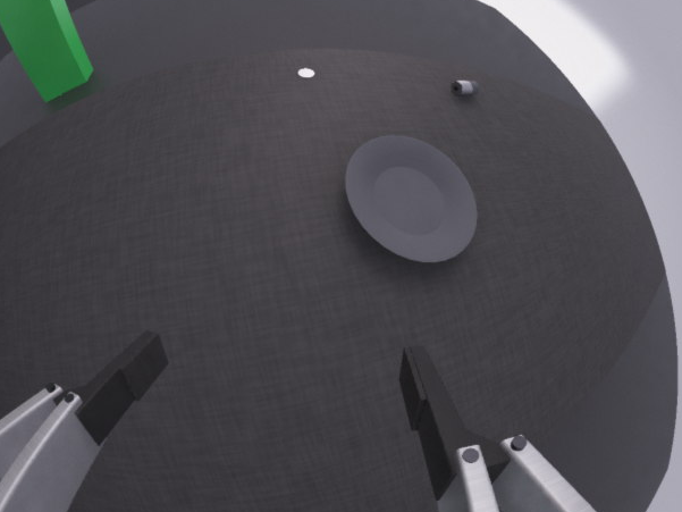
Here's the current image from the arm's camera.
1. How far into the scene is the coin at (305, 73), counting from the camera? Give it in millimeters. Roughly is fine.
Maybe 313 millimetres.
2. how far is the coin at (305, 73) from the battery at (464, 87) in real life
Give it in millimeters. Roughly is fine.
Just about 250 millimetres.
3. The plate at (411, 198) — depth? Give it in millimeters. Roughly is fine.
274 millimetres or so.
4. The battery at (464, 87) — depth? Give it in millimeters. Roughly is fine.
About 348 millimetres.
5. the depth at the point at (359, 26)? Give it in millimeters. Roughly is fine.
Roughly 1503 millimetres.
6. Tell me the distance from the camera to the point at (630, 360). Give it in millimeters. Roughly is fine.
Depth: 1121 millimetres.
